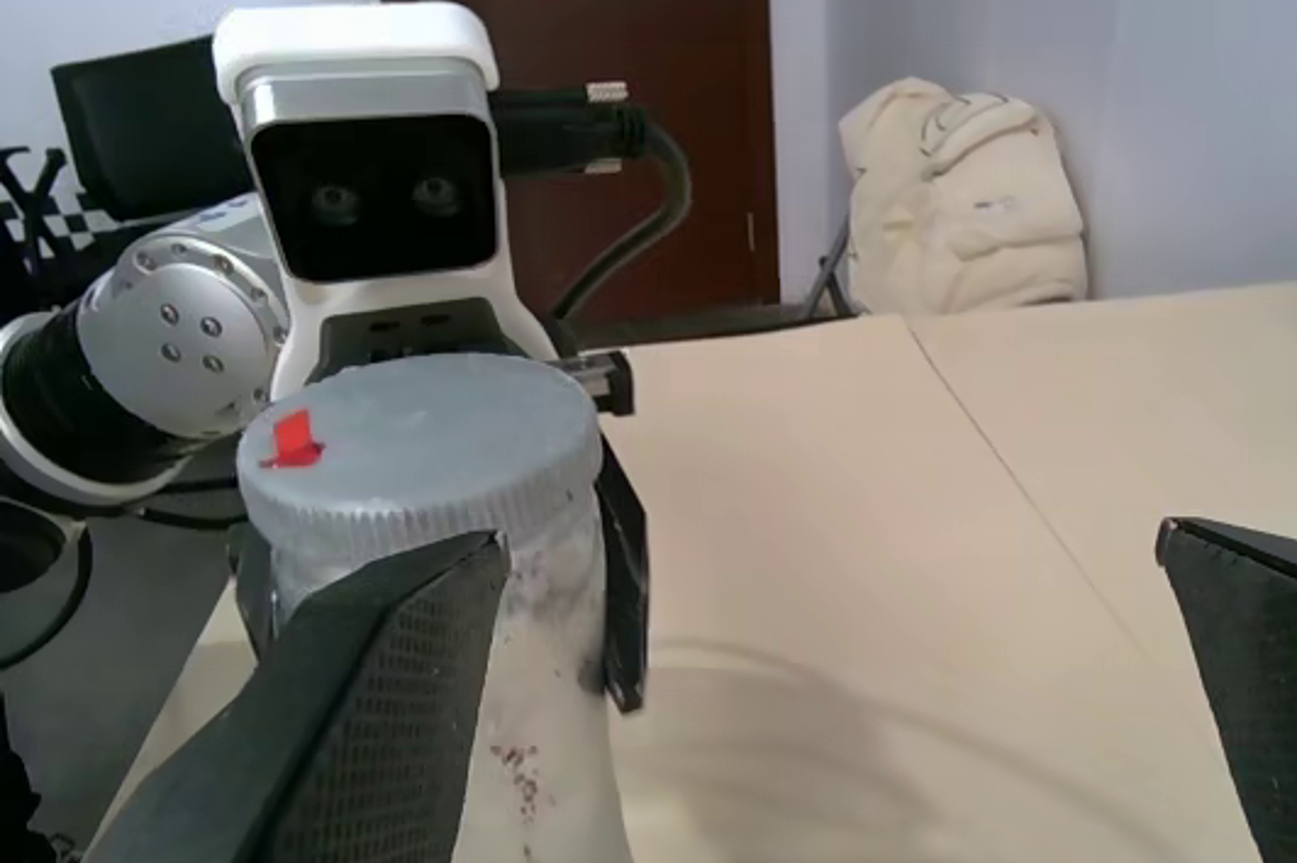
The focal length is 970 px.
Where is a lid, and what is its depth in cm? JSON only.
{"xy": [403, 454], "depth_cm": 13.2}
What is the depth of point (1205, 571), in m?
0.10
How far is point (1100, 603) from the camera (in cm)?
42.5
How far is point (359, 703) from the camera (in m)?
0.07
